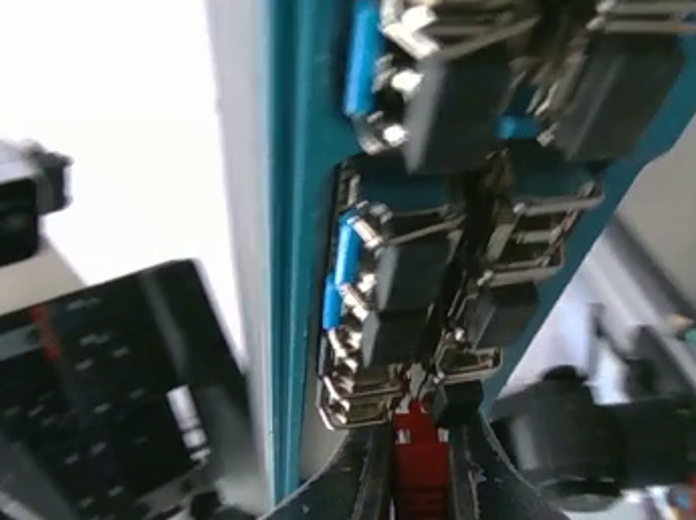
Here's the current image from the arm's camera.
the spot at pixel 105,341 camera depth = 12.3 in
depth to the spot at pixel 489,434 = 4.7 in
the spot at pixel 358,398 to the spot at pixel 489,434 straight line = 0.9 in
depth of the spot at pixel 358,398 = 4.4 in
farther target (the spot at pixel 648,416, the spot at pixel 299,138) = the spot at pixel 648,416
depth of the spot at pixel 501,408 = 20.5 in
